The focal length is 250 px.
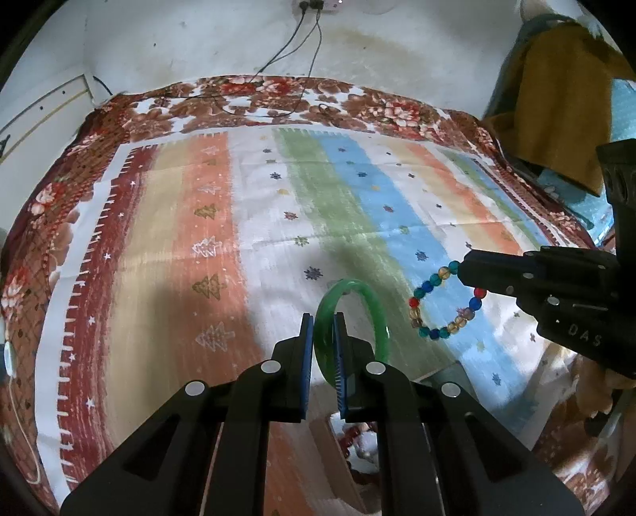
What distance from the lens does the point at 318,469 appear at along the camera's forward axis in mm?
165

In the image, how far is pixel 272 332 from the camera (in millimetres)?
253

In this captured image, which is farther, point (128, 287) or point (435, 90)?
point (435, 90)

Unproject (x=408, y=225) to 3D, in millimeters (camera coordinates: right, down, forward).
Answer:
(160, -68, 429)

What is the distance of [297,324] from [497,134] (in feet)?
5.058

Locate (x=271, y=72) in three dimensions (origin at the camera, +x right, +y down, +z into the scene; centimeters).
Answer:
(-21.1, -78.9, 77.2)

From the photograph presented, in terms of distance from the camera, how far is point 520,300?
10.4cm

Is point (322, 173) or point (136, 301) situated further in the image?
point (322, 173)

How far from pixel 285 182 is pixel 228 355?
32.6 cm

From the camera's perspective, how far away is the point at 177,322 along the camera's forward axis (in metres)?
0.232

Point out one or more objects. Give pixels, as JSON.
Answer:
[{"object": "green bangle", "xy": [376, 314]}, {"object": "yellow cloth", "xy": [557, 95]}]

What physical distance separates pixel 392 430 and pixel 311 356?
4.7 cm

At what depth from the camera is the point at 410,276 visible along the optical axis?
349mm

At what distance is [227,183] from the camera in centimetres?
40.4

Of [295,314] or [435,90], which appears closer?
[295,314]

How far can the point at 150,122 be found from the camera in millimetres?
510

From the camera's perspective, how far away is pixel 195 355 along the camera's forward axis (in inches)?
8.39

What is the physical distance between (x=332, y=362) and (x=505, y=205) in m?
0.852
